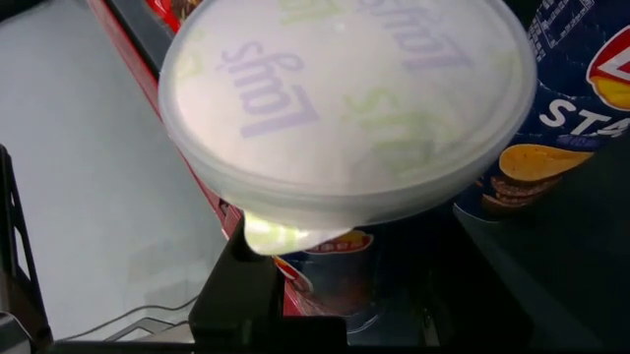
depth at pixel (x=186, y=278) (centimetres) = 115.3
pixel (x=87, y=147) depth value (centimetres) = 140.3
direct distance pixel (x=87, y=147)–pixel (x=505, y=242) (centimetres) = 163.3
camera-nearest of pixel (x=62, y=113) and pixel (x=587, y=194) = pixel (x=587, y=194)
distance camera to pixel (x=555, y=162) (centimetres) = 18.1
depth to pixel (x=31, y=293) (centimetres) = 37.4
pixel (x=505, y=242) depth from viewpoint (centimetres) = 25.2
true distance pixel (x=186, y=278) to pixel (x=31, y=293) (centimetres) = 81.9
